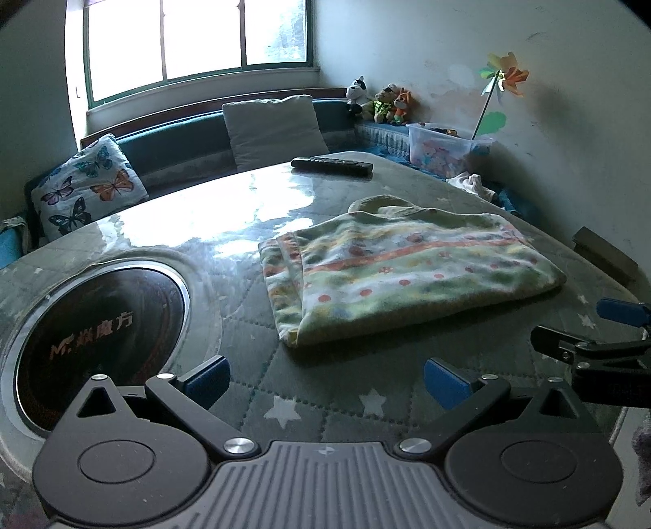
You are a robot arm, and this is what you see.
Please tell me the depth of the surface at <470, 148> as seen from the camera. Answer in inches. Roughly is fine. 48 in
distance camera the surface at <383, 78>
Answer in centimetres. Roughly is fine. 176 cm
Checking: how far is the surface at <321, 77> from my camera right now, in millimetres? 2327 mm
